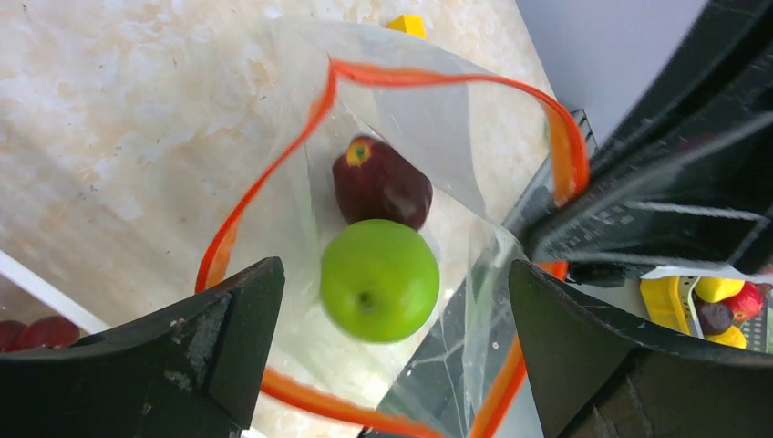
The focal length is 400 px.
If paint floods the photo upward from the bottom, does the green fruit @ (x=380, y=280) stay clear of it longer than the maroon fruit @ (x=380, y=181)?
no
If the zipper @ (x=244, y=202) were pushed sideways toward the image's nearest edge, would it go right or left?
left
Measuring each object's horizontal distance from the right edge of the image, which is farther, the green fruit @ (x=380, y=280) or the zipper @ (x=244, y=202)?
the zipper
